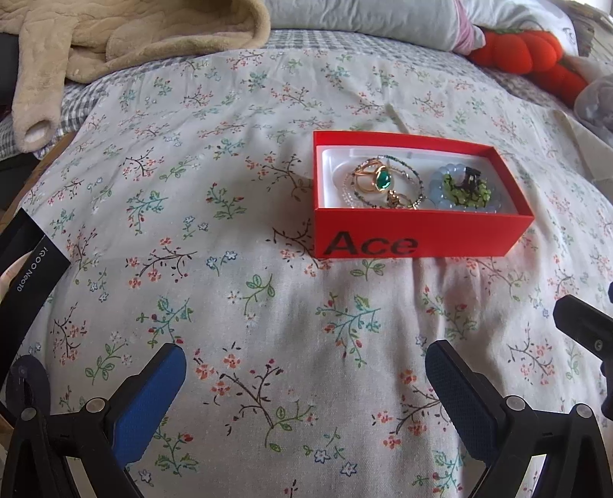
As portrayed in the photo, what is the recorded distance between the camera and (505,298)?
0.18 metres

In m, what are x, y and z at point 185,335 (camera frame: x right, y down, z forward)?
(-0.083, 0.053, 0.173)

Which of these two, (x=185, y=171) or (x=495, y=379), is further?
(x=185, y=171)

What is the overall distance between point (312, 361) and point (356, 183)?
13.7cm

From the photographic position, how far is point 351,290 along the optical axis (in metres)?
0.20

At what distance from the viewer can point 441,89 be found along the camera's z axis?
377 millimetres

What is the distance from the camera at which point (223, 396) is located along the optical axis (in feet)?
0.51

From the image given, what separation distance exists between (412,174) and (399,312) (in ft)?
0.38

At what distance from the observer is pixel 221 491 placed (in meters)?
0.12

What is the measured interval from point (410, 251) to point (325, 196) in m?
0.08

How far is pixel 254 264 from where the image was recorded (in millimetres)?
206

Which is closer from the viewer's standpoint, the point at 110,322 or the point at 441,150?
the point at 110,322

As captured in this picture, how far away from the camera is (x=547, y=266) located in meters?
0.20

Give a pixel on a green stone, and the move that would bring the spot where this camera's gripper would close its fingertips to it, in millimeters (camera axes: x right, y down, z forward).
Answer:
(381, 180), offset (57, -94, 73)

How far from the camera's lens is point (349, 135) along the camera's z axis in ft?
0.72

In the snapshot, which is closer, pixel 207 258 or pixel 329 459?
pixel 329 459

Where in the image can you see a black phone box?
(30, 281)

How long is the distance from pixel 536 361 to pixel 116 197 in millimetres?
423

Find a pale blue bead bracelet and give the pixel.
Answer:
(441, 192)

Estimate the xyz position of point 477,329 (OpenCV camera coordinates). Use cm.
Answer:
(12.8, 5.4, 17.8)
